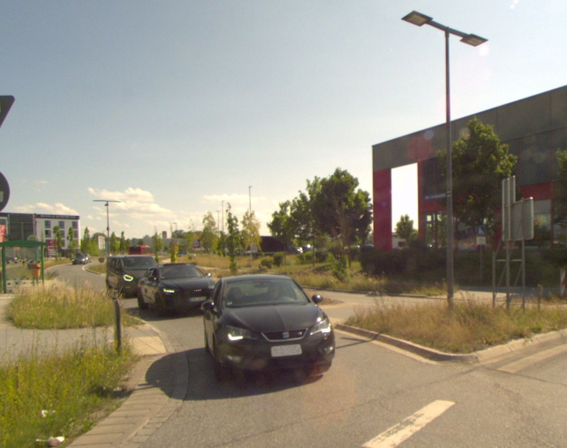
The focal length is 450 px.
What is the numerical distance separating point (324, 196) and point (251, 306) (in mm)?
28630

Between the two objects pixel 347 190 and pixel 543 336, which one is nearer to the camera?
pixel 543 336

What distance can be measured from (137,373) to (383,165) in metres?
38.8

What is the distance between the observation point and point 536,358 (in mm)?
6806

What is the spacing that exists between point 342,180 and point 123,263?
18357 millimetres

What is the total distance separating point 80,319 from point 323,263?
1275 inches

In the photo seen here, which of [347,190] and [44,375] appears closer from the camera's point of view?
[44,375]

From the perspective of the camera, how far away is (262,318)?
251 inches

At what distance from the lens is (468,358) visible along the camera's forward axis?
642 centimetres

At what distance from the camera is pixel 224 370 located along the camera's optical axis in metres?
5.75

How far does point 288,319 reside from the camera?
20.8ft

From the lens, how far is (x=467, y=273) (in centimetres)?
2631

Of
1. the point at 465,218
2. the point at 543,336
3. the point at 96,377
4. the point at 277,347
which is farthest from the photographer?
the point at 465,218

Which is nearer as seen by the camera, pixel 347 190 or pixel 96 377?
pixel 96 377

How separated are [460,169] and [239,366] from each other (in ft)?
73.7

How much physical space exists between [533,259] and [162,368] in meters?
25.1

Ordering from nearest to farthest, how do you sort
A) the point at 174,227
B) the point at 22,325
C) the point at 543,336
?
the point at 543,336 → the point at 22,325 → the point at 174,227

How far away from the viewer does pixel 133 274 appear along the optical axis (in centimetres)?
2248

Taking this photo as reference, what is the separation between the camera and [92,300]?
14.6m

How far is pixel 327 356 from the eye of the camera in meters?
6.51

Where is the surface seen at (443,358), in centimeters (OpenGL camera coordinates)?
(255, -210, -671)

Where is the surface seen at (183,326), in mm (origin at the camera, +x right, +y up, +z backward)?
(-2779, -3007, -13426)

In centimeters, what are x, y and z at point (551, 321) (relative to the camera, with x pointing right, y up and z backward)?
(600, -215, -923)
